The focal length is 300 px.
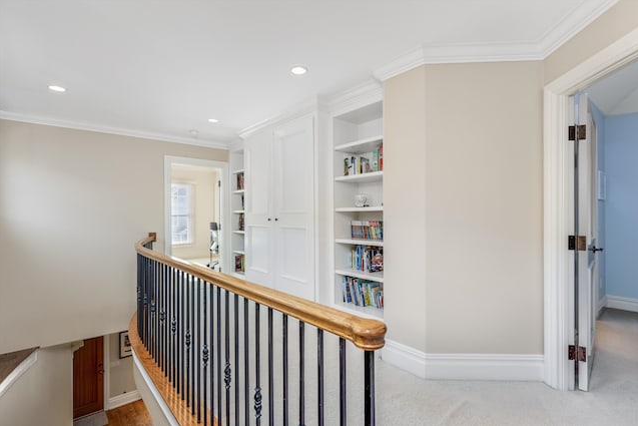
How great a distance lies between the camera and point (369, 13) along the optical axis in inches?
65.1

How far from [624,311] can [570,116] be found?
3022 mm

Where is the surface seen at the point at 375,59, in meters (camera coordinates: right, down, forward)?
(0.40, -1.09, 2.14)

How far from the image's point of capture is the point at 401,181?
7.17 feet

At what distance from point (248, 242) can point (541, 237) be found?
9.90 ft

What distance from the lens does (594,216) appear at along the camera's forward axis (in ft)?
7.94

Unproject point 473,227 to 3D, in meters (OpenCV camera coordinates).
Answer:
(1.02, 0.09, 1.99)

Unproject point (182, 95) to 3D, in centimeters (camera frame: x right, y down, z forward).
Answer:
(-126, -108, 278)

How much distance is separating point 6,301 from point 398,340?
397 cm

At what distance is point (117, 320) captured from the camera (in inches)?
149

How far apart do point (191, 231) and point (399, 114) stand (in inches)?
230

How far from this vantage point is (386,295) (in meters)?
2.27

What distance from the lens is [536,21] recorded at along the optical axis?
1708 millimetres

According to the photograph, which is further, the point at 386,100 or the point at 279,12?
the point at 386,100

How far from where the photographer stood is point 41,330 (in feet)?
10.9

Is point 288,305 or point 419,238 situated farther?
point 419,238

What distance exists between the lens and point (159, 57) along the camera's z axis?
210cm

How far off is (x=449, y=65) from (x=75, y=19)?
7.40 ft

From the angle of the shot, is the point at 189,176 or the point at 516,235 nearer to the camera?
the point at 516,235

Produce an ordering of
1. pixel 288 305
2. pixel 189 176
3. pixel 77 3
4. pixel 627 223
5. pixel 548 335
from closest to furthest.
pixel 288 305 < pixel 77 3 < pixel 548 335 < pixel 627 223 < pixel 189 176

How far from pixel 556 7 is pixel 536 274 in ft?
5.02

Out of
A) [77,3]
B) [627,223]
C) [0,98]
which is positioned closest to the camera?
[77,3]

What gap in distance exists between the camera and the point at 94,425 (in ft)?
15.1
